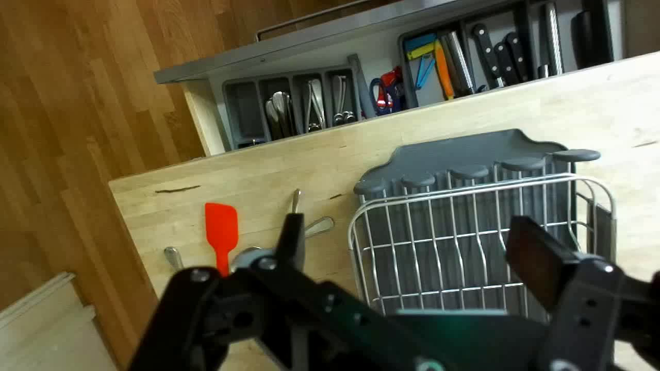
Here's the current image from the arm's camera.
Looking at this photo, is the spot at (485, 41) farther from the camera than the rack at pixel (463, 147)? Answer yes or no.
Yes
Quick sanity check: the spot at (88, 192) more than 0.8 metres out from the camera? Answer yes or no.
Yes
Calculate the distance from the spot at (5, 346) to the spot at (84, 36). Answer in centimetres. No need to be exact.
Around 133 centimetres, point to point.
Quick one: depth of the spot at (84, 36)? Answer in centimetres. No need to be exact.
About 154 centimetres from the camera.
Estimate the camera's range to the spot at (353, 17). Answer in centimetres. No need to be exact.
55 centimetres.
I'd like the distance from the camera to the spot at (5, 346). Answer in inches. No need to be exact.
Maybe 62 inches.
